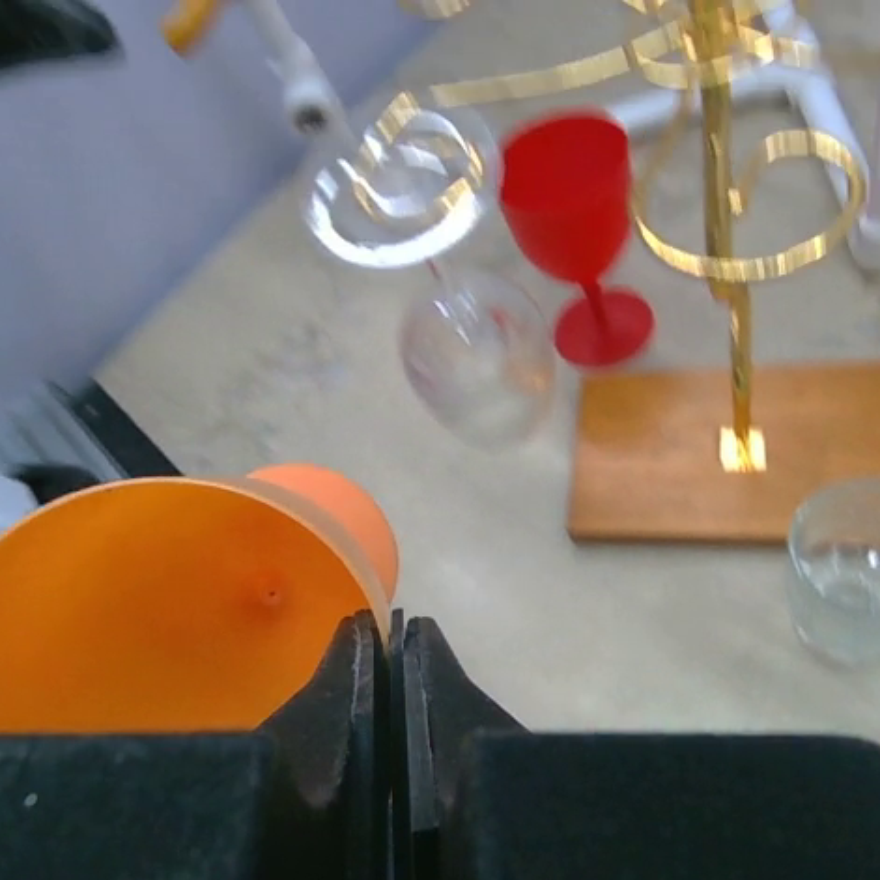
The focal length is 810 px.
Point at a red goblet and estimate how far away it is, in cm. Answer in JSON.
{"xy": [567, 154], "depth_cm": 50.8}
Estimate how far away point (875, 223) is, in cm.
50.9
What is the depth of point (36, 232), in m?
0.727
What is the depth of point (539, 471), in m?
0.575
